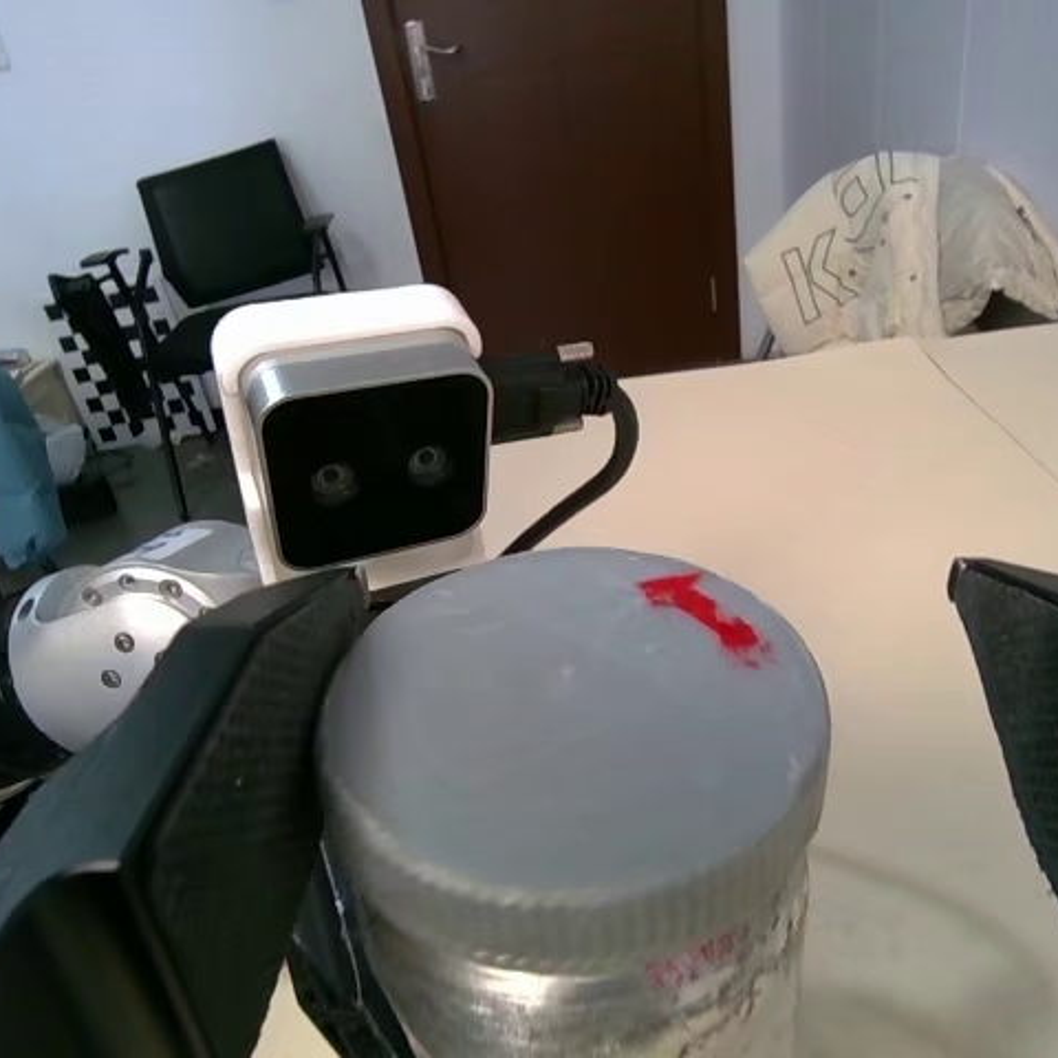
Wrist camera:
The grey lid is roughly 4.6 centimeters across.
The grey lid is at a depth of 7.9 centimeters.
